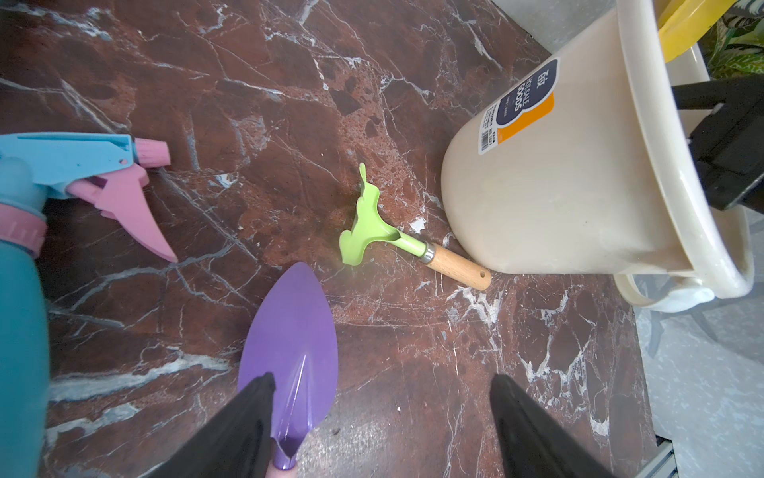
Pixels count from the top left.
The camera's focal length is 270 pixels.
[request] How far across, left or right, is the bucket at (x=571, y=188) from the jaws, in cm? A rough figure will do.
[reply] right by 13 cm
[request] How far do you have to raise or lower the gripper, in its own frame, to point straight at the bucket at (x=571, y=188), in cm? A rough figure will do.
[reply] up by 4 cm
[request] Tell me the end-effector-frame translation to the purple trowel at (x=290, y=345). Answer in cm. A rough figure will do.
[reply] left by 6 cm / down by 5 cm / forward by 6 cm
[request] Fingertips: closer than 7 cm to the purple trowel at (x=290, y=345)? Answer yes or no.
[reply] no
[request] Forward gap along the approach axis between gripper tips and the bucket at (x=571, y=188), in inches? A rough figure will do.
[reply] 4 in
